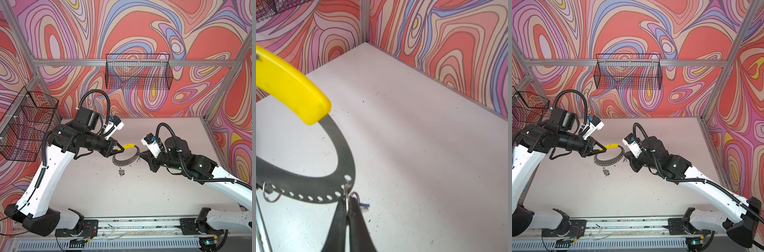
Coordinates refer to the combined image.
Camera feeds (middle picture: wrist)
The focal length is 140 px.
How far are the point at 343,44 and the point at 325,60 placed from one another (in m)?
0.125

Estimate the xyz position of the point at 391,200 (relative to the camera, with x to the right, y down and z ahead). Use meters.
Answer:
(0.018, 0.172, 0.367)

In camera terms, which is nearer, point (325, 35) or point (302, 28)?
point (302, 28)

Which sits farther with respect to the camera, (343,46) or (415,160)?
(343,46)

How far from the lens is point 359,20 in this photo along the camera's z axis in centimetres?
71.5

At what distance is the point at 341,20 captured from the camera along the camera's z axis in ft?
2.089

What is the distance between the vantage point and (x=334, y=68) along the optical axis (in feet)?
2.050

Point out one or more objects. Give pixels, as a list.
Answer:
- small wire ring (347, 203)

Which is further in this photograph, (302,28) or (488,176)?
(302,28)

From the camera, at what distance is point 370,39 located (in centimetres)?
78.6

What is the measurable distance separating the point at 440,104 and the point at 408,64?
248 mm

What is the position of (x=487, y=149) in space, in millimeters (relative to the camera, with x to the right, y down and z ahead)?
(277, 61, 480)

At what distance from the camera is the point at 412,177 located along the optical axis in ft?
1.333

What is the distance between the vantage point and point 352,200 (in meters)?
0.086

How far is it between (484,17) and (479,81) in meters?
0.174

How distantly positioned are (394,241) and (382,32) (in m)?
0.771

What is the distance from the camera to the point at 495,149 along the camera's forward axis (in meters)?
0.483

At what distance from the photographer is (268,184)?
0.294 ft
